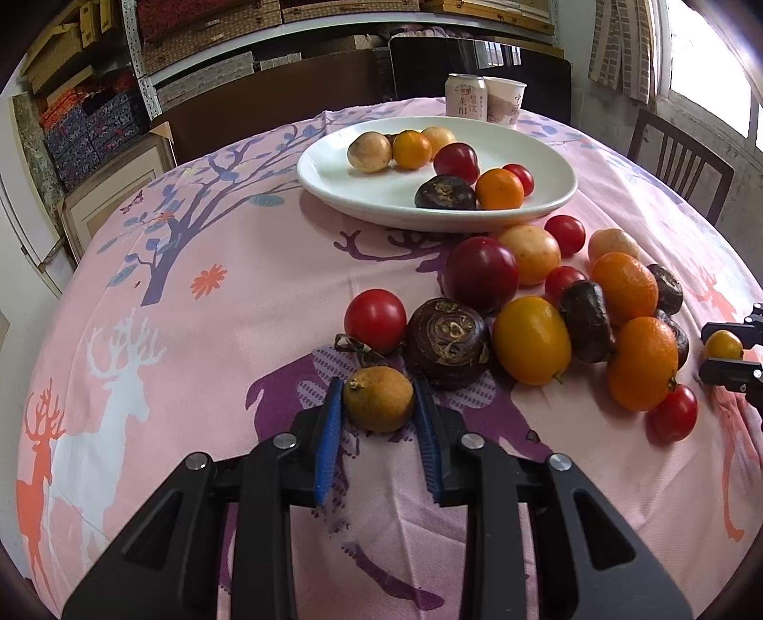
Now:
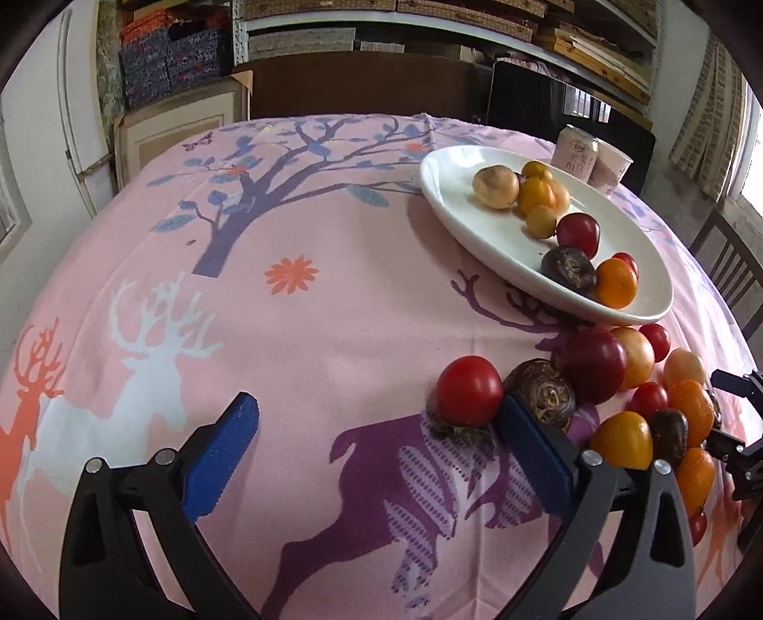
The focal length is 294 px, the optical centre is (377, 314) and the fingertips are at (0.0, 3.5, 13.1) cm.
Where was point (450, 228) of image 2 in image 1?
[327, 202]
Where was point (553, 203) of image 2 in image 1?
[428, 147]
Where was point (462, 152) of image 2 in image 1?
[339, 135]
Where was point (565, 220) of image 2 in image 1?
[438, 155]
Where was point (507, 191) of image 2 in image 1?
[377, 153]
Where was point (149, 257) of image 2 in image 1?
[109, 306]
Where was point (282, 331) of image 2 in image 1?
[204, 323]
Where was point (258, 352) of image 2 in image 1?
[190, 345]
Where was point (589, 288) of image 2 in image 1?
[465, 204]
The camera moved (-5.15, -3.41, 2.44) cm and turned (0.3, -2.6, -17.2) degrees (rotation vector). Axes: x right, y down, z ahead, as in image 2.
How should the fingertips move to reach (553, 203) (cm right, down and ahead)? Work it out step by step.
Same point in image 1: (428, 147)
Lens distortion: too large to triangulate
Estimated depth ≈ 21.4 cm
Right of the camera ≈ 15.7 cm
Down from the camera ≈ -9.9 cm
Offset = (right, down, depth) - fingertips = (15.7, -9.9, 21.4) - (0.0, 3.5, 13.1) = (15.7, -13.4, 8.3) cm
Would the fingertips close on that exact spot? no
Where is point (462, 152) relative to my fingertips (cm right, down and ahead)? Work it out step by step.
Same point in image 1: (339, 135)
Lens distortion: too large to triangulate
Estimated depth ≈ 26.8 cm
Right of the camera ≈ 9.1 cm
Down from the camera ≈ -17.2 cm
Offset = (right, down, depth) - fingertips = (9.1, -17.2, 26.8) - (0.0, 3.5, 13.1) = (9.1, -20.7, 13.7) cm
Would the fingertips close on that exact spot? no
